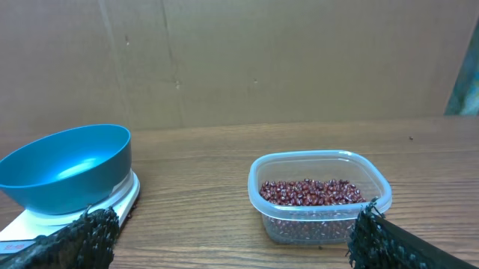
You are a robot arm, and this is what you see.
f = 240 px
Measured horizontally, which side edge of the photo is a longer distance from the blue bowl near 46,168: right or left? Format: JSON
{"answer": "right"}
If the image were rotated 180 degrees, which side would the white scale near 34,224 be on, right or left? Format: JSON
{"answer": "right"}
